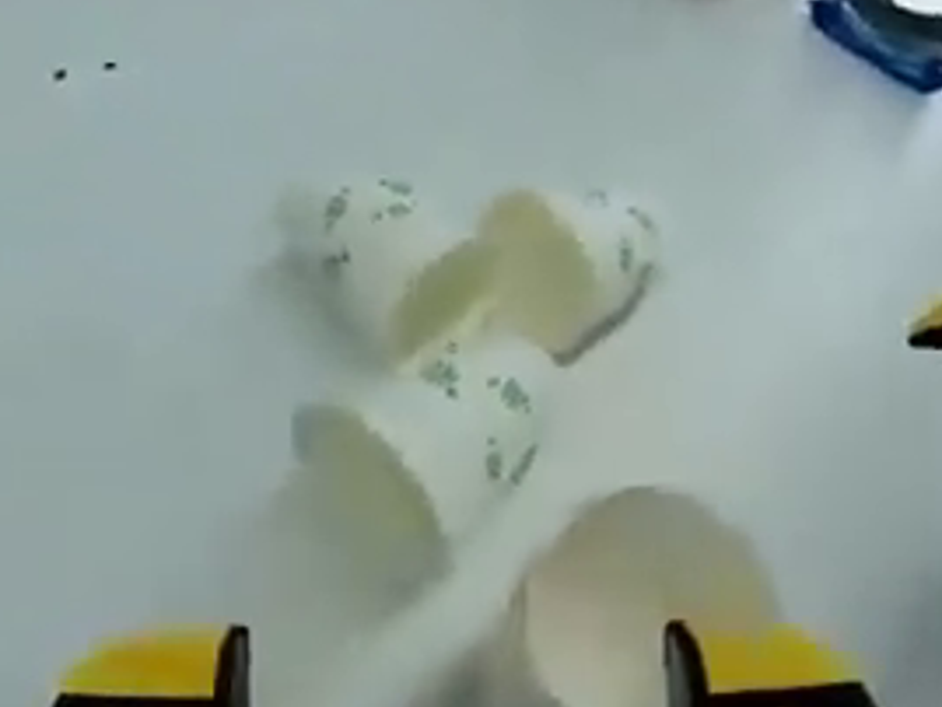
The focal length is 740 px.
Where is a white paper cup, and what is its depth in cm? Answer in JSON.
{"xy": [435, 442], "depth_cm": 22.9}
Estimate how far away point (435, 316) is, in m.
0.306
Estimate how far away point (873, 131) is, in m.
0.569
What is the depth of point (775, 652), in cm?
8.7
